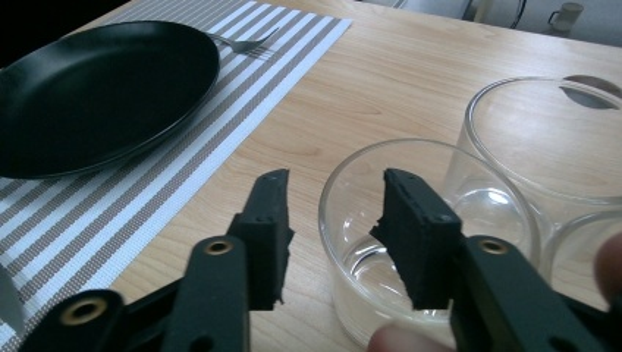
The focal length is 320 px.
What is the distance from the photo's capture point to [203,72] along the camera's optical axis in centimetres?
28.8

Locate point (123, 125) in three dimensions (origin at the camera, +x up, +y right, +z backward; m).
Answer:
(0.043, -0.157, -0.268)

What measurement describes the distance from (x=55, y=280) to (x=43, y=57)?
24.3 cm

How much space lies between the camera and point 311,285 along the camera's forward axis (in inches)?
7.16

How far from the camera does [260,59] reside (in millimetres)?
330

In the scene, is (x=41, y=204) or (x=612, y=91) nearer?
(x=41, y=204)

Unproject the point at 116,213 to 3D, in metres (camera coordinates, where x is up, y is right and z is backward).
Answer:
(-0.026, -0.135, -0.221)

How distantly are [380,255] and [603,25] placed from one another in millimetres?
2039

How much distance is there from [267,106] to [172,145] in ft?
0.284

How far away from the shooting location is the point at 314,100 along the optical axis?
28.3cm

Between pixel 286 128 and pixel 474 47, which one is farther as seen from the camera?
pixel 474 47

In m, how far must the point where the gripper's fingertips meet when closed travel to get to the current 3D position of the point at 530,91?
0.114

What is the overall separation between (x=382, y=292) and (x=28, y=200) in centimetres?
25.8

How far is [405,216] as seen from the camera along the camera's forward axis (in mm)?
82

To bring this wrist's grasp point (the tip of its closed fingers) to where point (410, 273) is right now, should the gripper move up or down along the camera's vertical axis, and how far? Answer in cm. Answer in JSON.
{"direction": "down", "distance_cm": 1.8}

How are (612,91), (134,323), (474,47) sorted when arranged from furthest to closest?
1. (474,47)
2. (612,91)
3. (134,323)

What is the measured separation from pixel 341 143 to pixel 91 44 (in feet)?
0.942

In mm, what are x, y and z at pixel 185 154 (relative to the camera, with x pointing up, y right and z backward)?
(17, -98, -252)

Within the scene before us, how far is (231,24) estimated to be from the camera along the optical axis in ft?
1.252

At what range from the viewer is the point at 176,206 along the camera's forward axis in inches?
8.73

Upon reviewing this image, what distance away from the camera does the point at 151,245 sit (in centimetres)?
20.4

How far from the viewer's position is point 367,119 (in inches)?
10.40

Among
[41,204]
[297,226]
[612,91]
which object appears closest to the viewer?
[297,226]

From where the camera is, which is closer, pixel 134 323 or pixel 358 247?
pixel 134 323

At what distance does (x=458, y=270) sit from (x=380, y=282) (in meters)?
0.117

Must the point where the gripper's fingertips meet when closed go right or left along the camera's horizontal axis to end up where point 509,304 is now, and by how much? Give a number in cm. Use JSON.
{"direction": "right", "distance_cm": 2.4}

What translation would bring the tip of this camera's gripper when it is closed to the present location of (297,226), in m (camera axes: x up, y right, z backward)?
(-0.026, -0.017, -0.094)
